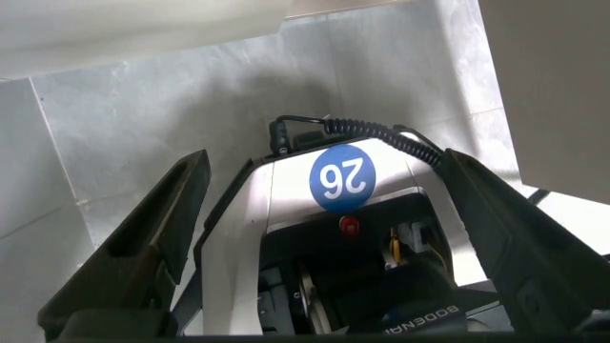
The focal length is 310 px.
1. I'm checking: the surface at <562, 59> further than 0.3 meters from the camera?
yes
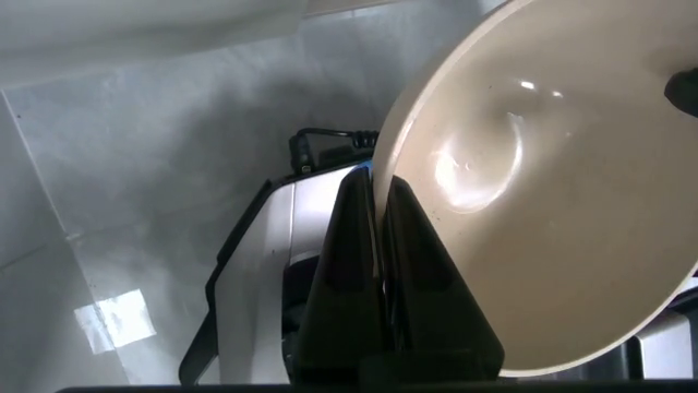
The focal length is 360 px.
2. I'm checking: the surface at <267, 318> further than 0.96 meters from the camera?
no
